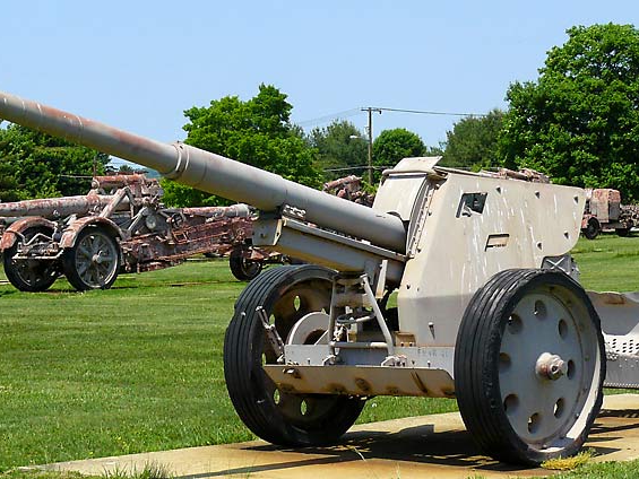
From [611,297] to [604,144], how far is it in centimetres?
6844

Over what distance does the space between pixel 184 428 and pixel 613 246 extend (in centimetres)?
4515

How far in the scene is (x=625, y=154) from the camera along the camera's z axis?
78.8 meters

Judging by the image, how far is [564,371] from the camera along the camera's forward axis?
965 cm

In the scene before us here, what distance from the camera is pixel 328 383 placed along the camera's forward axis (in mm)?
9937

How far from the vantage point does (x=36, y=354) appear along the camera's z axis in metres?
18.9

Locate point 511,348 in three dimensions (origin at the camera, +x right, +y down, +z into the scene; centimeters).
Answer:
(113, 64, 945)

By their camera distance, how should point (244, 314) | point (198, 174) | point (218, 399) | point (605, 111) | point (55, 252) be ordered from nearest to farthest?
point (198, 174) → point (244, 314) → point (218, 399) → point (55, 252) → point (605, 111)

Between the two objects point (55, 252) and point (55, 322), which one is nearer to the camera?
point (55, 322)

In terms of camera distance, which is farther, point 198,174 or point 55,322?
point 55,322

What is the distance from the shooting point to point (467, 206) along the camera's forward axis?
32.7ft

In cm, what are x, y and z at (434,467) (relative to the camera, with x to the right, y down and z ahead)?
(67, 133, 940)

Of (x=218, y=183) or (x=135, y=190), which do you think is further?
(x=135, y=190)

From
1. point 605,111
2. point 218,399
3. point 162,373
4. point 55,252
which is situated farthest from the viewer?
point 605,111

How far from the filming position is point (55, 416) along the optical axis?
12.2 metres

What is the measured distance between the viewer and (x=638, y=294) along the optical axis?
39.9 feet

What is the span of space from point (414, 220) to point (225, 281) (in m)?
28.8

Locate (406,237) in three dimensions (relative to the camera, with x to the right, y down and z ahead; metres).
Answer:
(0.53, -0.01, 9.73)

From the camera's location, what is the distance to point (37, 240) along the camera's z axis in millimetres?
35252

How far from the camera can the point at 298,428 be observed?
10384mm

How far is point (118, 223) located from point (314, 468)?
2793 centimetres

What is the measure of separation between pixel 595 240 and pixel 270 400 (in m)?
56.1

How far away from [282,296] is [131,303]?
66.0 ft
